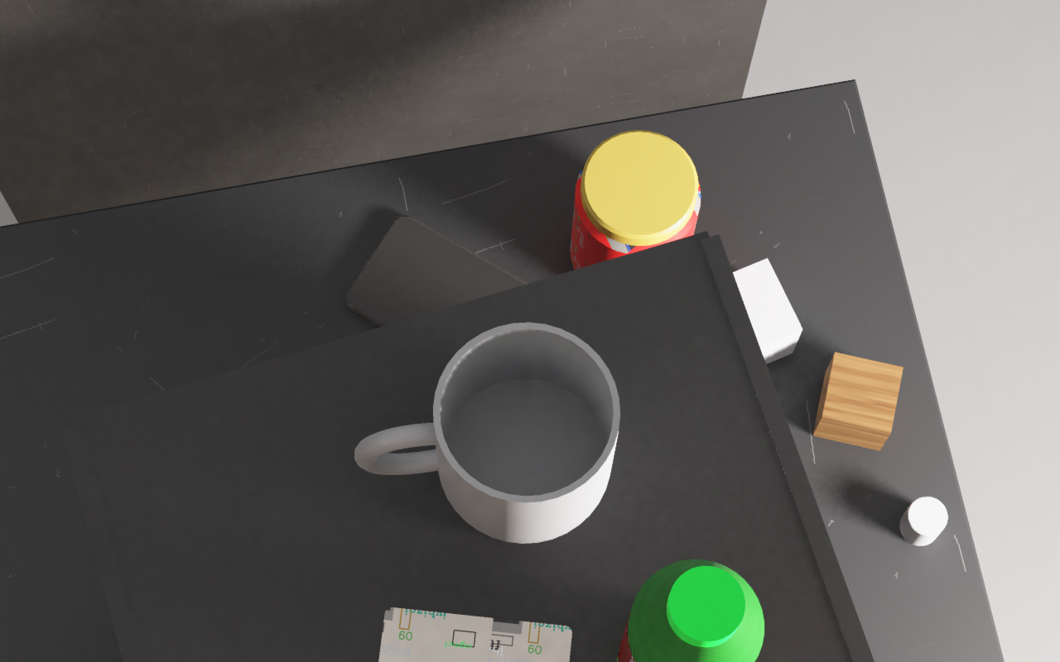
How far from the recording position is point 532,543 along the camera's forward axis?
106.1 centimetres

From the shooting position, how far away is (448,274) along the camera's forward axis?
143.8cm

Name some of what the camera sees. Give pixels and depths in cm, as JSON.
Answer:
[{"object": "bottle", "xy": [694, 616], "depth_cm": 89.6}, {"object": "jar", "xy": [633, 197], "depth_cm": 133.6}]

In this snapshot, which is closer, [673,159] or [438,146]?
[673,159]

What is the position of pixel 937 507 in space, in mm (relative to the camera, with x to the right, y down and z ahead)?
(244, 106, 1375)

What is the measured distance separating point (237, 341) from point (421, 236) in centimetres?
13.2

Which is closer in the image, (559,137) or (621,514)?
(621,514)

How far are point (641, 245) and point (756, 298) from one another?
94 mm

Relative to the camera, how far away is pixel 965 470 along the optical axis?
232.7 cm

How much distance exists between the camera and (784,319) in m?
1.388

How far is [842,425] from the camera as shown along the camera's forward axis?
138.4cm

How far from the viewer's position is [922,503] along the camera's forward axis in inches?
54.16

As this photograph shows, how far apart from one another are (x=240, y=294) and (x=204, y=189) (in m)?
0.506

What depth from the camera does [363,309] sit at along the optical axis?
143.0cm

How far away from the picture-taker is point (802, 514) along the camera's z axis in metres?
1.066

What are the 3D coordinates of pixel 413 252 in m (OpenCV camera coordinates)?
(-0.073, -0.049, 1.442)

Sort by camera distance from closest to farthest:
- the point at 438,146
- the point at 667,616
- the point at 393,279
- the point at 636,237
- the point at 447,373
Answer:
1. the point at 667,616
2. the point at 447,373
3. the point at 636,237
4. the point at 393,279
5. the point at 438,146

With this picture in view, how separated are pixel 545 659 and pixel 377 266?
45.1 centimetres
